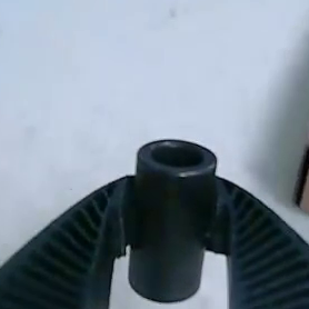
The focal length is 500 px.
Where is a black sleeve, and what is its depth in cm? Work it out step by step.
Pixel: (172, 219)
Edge pixels: (158, 301), (180, 140)
Apparent span = sqrt((180 - 158)**2 + (301 - 140)**2) = 162 px
Physical span ~ 4.2 cm
Depth = focal length * physical span / apparent span = 500 * 4.2 / 162 = 13.0 cm
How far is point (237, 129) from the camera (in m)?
0.257
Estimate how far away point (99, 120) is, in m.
0.263
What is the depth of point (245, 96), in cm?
27.5
